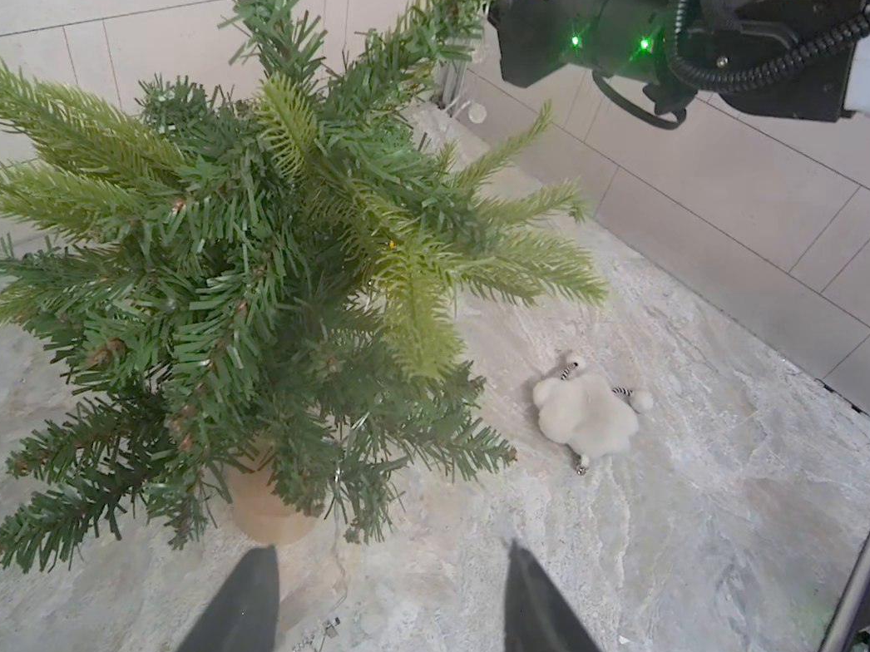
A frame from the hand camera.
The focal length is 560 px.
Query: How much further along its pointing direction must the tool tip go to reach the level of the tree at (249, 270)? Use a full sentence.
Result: The gripper's remaining advance to be level with the tree at (249, 270) is 13.2 cm.
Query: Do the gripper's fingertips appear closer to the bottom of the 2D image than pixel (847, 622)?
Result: No.
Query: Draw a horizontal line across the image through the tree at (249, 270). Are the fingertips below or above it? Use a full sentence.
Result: In the image, the fingertips are below the tree at (249, 270).
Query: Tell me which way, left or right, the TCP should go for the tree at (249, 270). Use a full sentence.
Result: The lateral correction needed for the tree at (249, 270) is to the left.
